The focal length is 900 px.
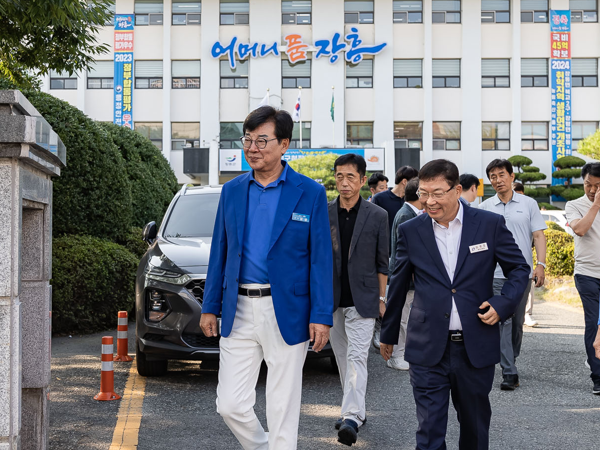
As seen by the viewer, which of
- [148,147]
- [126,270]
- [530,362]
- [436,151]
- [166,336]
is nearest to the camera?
[166,336]

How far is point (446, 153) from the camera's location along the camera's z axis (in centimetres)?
4378

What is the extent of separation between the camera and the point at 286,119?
424 centimetres

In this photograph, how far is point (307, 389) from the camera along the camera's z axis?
7.72m

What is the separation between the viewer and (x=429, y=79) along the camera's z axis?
4330cm

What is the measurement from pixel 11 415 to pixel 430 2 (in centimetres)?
4255

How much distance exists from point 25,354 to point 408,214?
4025 millimetres

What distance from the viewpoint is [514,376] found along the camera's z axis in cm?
774

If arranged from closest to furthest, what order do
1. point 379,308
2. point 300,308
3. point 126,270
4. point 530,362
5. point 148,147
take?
1. point 300,308
2. point 379,308
3. point 530,362
4. point 126,270
5. point 148,147

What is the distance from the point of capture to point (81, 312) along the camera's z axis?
11.1 m

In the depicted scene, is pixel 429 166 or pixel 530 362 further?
pixel 530 362

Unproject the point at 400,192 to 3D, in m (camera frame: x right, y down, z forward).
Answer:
(1.02, -0.33, 9.23)

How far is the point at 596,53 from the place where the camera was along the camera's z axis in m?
43.7

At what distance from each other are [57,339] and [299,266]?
7.24m

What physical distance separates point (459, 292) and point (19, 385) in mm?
2072

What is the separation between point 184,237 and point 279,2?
1440 inches

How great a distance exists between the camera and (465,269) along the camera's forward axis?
436cm

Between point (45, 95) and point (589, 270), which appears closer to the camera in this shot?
point (589, 270)

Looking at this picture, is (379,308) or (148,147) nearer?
(379,308)

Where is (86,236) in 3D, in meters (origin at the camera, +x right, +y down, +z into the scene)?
(-2.91, 0.16, 12.08)

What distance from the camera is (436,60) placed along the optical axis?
144ft

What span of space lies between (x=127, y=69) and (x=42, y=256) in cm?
3983

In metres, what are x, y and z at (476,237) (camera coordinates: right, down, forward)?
(0.85, 0.06, 4.40)
